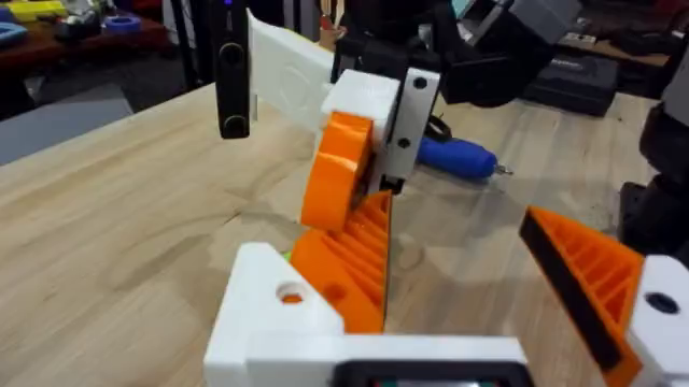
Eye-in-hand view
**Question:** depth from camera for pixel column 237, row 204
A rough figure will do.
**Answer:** 45 centimetres

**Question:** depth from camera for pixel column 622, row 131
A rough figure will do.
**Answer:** 64 centimetres

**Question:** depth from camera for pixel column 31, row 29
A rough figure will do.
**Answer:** 137 centimetres

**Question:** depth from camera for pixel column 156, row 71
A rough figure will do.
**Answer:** 266 centimetres

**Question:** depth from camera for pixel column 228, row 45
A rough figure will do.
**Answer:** 29 centimetres

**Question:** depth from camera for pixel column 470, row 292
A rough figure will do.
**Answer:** 36 centimetres

